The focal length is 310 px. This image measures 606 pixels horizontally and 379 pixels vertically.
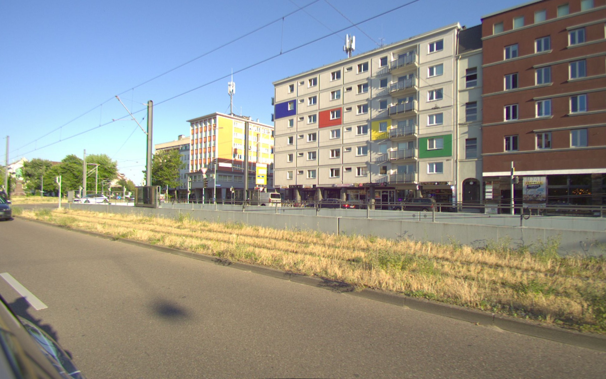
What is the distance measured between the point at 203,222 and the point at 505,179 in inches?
1217

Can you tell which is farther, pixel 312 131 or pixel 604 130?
pixel 312 131

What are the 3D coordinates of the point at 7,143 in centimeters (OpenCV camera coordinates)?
(-4913, -744, 5319)

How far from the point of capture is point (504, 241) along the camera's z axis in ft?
23.8

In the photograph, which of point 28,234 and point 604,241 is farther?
point 28,234

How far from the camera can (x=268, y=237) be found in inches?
417

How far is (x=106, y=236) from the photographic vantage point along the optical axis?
34.6ft

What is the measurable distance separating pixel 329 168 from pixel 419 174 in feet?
43.4

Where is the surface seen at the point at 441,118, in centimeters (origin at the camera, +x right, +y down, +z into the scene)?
(1672, -793, 3672)

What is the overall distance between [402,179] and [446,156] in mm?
5465

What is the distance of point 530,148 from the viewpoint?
30.9m

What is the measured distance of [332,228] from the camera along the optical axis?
10.6 meters

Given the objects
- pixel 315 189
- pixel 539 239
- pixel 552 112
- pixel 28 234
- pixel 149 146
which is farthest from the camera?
pixel 315 189

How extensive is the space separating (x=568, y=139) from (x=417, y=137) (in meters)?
14.0

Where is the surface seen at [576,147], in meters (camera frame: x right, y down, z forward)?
(25.33, -3.58, 28.68)

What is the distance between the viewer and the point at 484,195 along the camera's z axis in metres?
33.5

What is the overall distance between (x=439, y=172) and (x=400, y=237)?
3522 centimetres

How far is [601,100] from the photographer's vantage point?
27.8 meters

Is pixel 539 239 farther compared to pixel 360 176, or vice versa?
pixel 360 176

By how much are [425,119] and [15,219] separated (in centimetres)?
3885

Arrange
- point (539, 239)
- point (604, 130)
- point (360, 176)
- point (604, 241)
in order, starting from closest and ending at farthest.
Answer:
point (604, 241)
point (539, 239)
point (604, 130)
point (360, 176)

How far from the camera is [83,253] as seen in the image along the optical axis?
8.06m

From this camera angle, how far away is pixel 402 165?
3989 centimetres
